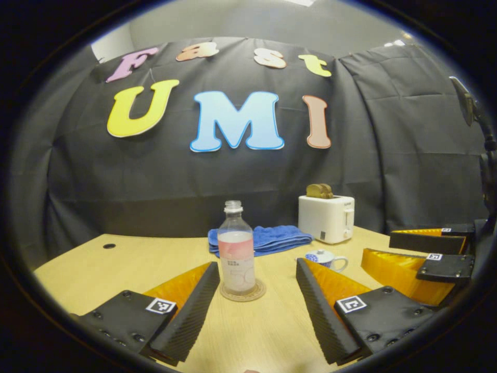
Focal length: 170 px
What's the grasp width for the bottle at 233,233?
approximately 0.057 metres
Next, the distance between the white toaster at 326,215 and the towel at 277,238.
approximately 0.184 metres
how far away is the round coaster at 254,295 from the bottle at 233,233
approximately 0.155 metres
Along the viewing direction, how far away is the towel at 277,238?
approximately 0.529 metres
